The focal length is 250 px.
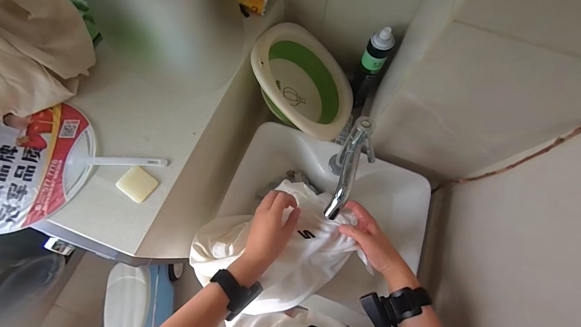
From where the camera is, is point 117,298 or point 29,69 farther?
point 117,298

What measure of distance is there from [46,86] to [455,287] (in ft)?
2.458

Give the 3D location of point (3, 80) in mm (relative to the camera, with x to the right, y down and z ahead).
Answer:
(-417, -121, 368)

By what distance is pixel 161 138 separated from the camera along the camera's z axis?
0.432 m

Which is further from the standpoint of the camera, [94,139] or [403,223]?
[403,223]

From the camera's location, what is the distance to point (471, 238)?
0.441 metres

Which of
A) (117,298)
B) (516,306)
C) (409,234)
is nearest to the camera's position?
(516,306)

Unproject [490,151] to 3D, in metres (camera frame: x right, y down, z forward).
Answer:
(0.347, -0.021, 0.440)

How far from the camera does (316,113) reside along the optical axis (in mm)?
649

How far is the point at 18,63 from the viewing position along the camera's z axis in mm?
365

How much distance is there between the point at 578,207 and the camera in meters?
0.299

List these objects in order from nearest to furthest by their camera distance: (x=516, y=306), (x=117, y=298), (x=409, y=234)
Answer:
(x=516, y=306)
(x=409, y=234)
(x=117, y=298)

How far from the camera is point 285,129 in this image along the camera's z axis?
56.5 centimetres

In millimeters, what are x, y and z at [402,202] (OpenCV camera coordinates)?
(245, 86, 552)

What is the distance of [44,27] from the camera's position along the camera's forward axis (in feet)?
1.247

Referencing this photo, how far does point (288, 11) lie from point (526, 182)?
22.13 inches

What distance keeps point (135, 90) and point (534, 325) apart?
2.234 feet

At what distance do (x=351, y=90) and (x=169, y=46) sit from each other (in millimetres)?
415

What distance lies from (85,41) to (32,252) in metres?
0.723

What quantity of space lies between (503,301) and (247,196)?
1.480 feet

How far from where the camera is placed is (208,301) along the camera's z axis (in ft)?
1.084

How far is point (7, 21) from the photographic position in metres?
0.341
